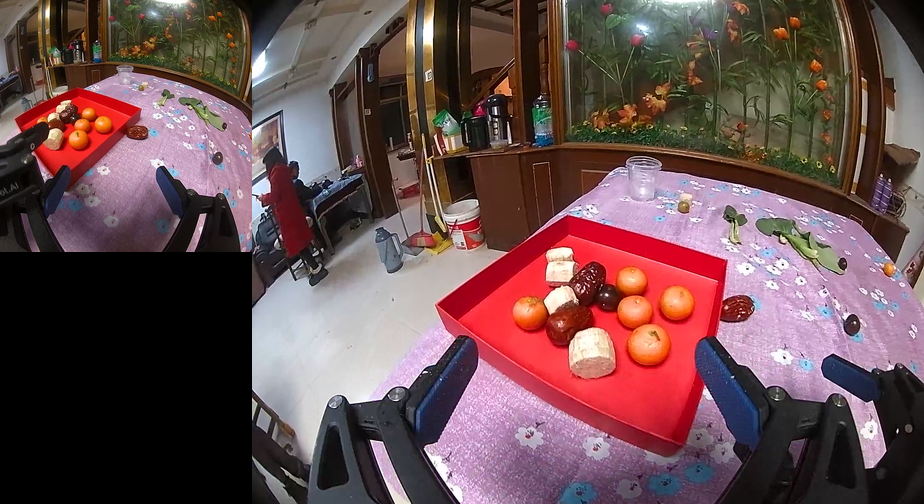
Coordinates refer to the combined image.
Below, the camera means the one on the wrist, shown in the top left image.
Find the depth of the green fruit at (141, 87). 47.0 cm.
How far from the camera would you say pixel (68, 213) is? 11.2 cm.
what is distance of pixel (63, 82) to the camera 193.6 cm.
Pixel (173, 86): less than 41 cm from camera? Nope.
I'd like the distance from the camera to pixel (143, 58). 125.2 cm.
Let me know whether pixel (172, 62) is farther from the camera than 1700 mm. Nope.
